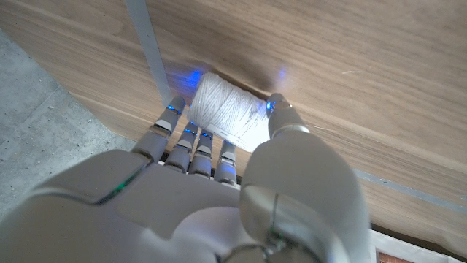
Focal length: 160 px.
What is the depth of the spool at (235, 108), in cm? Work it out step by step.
Physical size ≈ 4.5 cm
Opposite edges: (220, 137), (244, 91)
Apparent size = √((244 − 220)² + (137 − 91)²) = 52 px
Depth = focal length × physical size ÷ apparent size = 160 × 4.5 ÷ 52 = 13.8 cm
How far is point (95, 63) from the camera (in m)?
0.214
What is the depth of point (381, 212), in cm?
34.5
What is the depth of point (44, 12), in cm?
16.4
